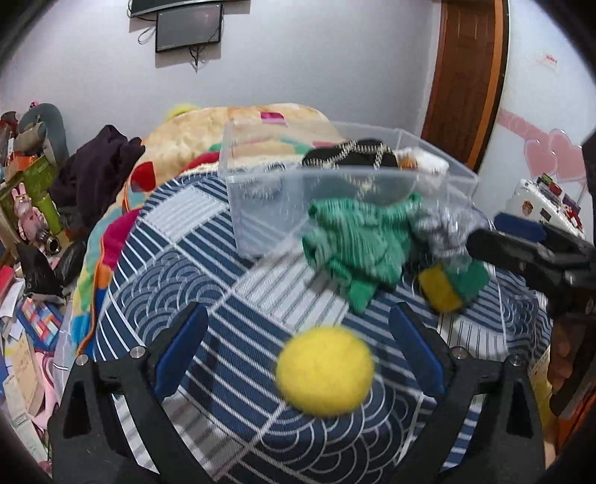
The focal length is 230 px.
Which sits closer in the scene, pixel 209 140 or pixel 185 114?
pixel 209 140

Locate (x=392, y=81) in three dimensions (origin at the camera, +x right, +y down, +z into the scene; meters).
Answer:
(0.795, -1.354, 1.484)

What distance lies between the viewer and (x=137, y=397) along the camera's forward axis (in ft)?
0.136

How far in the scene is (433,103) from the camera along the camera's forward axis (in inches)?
62.84

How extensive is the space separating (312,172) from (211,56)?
1.452 metres

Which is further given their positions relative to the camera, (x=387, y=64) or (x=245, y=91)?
(x=387, y=64)

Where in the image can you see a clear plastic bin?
[238, 179]

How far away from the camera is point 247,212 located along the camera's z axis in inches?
5.72

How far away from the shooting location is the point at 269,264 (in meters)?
0.173

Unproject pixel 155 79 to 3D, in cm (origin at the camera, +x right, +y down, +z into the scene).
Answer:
(-86.0, -96.5, 91.1)

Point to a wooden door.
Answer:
(466, 75)

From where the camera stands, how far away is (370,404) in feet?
0.327

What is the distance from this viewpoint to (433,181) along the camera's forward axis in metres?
0.165

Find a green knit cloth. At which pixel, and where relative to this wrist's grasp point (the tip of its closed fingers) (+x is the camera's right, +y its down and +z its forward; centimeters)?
(354, 242), offset (3.5, -3.4, 0.9)

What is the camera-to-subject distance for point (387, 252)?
15.6 centimetres

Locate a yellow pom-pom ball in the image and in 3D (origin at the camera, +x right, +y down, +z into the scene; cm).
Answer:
(324, 371), at (1.1, 5.5, 8.5)

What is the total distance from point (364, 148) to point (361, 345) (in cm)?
19.8

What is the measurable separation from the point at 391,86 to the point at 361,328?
2.091 meters

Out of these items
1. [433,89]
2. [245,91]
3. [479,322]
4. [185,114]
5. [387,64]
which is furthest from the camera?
[433,89]

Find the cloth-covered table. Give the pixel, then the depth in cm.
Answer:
(179,261), 16.4 cm

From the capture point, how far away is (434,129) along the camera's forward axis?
1698 mm

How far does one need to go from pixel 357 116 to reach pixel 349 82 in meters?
0.313
